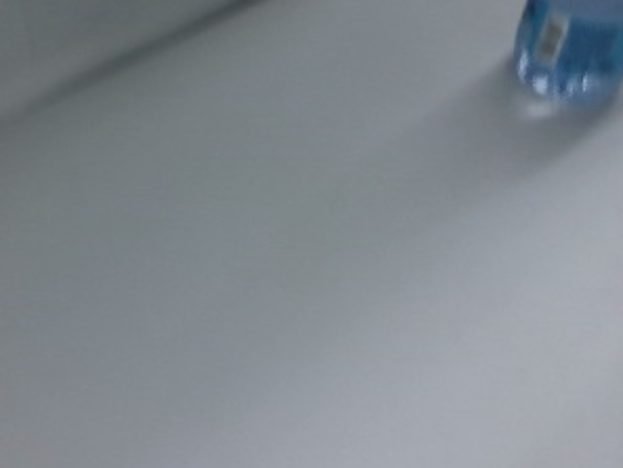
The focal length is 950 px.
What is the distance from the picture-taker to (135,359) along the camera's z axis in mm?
429

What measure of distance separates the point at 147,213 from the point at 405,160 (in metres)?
0.137

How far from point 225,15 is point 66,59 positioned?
0.110 m

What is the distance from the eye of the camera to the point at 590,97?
52.8 centimetres

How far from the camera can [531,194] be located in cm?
49.3

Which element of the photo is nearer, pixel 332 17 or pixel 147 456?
pixel 147 456

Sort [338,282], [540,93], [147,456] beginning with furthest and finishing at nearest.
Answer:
1. [540,93]
2. [338,282]
3. [147,456]

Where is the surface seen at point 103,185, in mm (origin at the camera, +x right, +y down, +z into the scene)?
(-107, -25, 484)

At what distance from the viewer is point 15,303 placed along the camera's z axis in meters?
0.442

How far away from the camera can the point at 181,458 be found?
404 mm

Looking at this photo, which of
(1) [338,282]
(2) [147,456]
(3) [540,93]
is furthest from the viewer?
(3) [540,93]

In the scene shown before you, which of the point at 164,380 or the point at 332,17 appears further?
the point at 332,17

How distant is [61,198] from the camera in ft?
1.567

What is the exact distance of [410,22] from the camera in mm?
562

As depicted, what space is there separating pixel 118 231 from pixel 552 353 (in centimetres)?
21.2

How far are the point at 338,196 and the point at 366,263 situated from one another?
0.043 m

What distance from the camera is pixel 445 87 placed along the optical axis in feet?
1.750

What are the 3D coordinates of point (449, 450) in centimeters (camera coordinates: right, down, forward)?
(5.8, 9.1, 41.3)

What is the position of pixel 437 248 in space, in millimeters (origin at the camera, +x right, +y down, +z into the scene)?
(61, 7, 473)

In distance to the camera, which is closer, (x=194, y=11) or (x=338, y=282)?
(x=338, y=282)

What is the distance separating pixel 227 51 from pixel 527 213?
0.623 ft

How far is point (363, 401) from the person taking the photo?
42.4 cm

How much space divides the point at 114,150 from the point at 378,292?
6.28 inches
